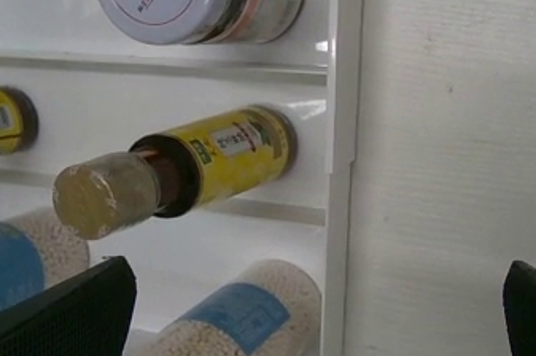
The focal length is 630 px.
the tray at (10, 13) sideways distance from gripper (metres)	0.209 left
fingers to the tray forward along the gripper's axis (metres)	0.260
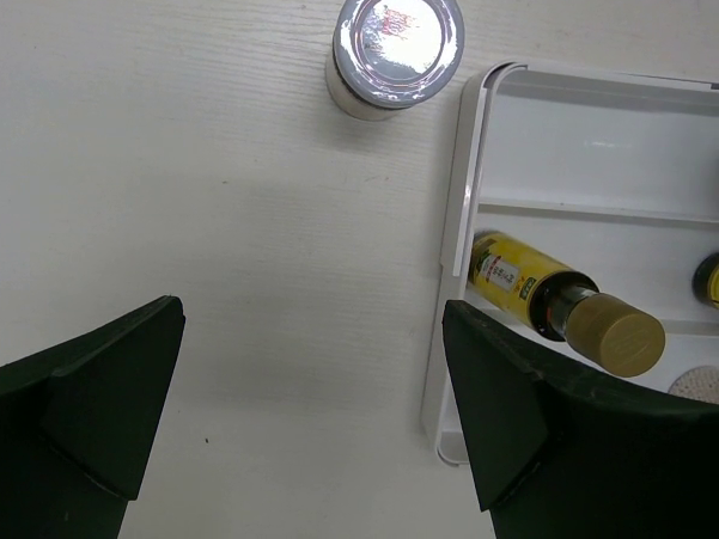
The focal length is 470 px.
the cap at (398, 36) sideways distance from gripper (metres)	0.038 right
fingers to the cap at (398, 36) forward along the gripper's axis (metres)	0.135
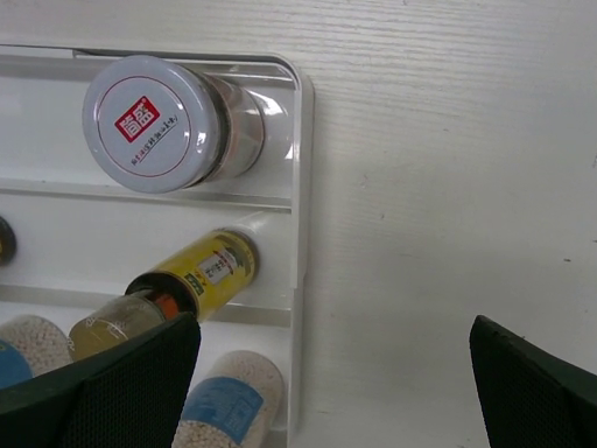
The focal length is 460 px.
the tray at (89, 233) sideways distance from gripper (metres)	0.185 left
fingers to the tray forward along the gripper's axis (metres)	0.146
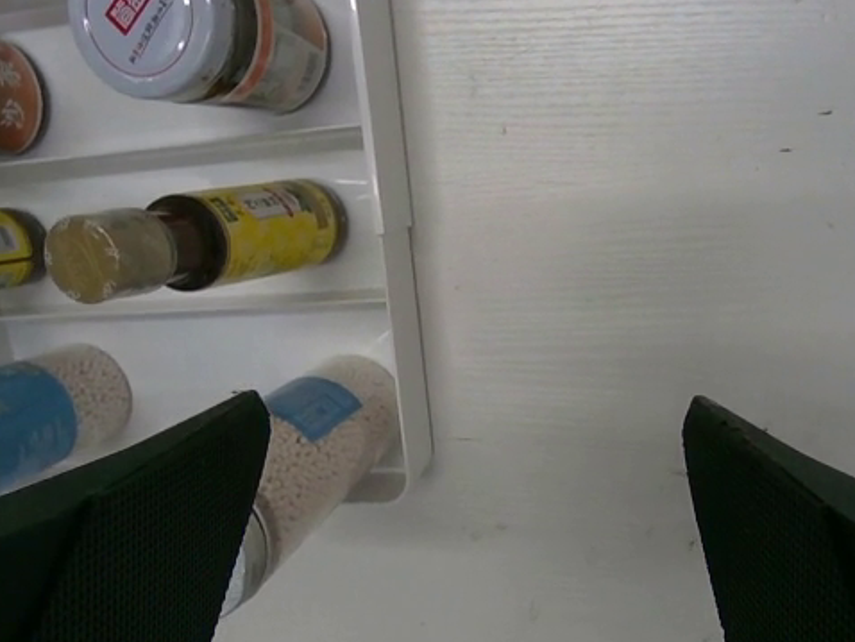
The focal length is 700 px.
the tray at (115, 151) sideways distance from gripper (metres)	0.203 left
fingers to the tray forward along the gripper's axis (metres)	0.228
